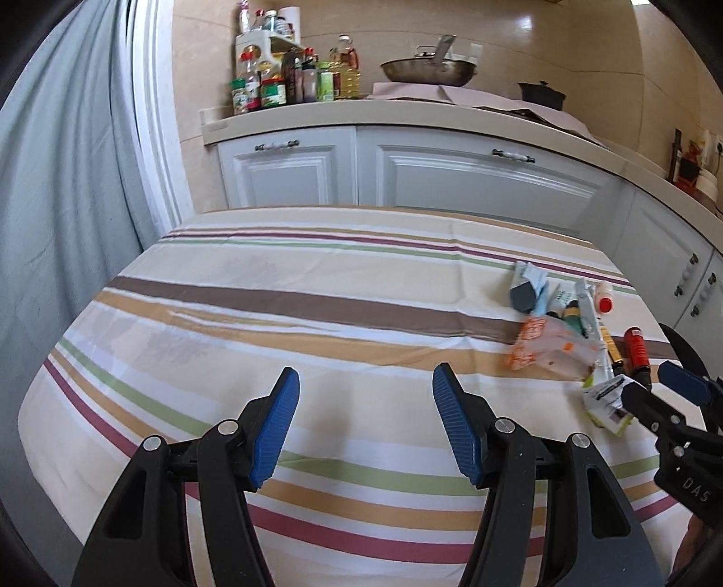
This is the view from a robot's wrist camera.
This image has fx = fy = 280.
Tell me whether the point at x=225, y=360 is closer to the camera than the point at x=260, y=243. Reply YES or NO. YES
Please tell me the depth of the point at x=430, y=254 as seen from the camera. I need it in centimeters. Roughly 30.8 cm
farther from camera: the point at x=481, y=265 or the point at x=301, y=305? The point at x=481, y=265
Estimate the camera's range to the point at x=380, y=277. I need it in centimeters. Roughly 27.2 cm
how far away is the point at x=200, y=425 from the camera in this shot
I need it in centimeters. Roughly 14.7 cm
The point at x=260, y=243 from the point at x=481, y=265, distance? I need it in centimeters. Roughly 27.2 cm
